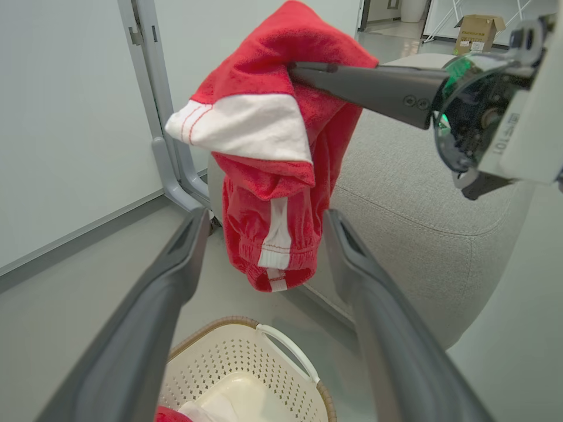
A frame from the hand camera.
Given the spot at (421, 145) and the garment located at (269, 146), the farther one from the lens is the spot at (421, 145).
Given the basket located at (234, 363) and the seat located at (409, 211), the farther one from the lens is the basket.
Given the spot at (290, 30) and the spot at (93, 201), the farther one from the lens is the spot at (93, 201).
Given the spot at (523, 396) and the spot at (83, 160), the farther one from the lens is the spot at (83, 160).
